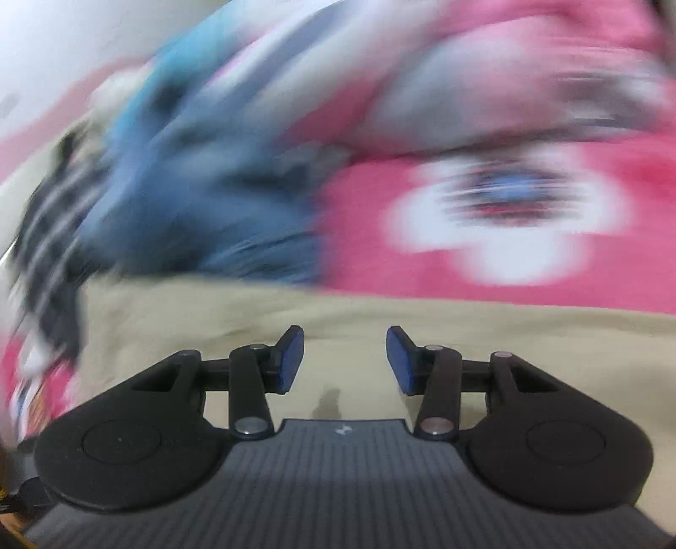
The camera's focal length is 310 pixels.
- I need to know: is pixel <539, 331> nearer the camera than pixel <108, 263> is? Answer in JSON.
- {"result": true}
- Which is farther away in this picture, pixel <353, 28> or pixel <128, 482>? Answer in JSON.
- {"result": "pixel <353, 28>"}
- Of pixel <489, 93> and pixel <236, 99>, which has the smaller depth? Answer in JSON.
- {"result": "pixel <489, 93>"}
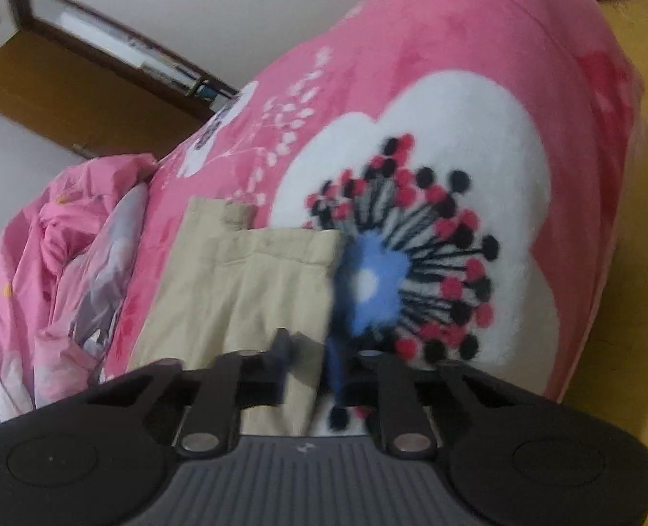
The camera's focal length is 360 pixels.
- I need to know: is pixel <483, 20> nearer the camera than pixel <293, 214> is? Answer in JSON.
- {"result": true}
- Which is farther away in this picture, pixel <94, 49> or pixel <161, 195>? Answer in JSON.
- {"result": "pixel <94, 49>"}
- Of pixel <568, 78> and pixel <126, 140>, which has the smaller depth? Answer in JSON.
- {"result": "pixel <568, 78>"}
